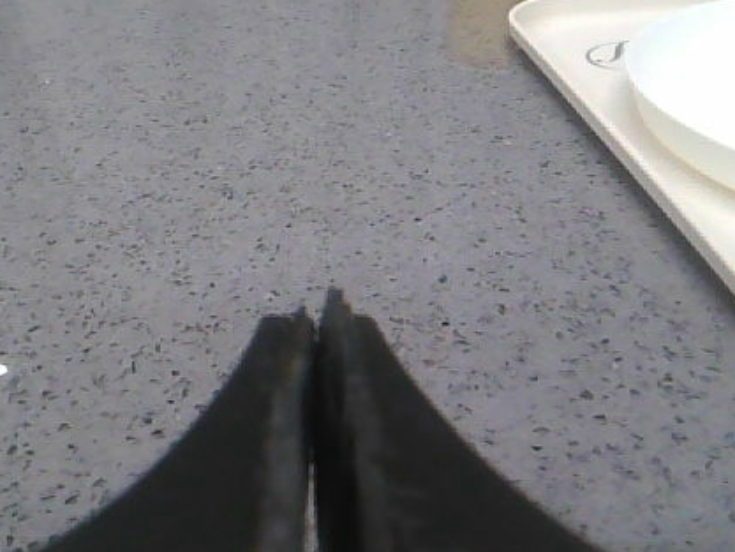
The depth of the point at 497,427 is 20.3 cm.
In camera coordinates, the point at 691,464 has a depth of 19.4 cm.
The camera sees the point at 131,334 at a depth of 23.2 cm.
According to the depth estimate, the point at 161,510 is 7.3 cm from the camera.
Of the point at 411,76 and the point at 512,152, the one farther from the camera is the point at 411,76.
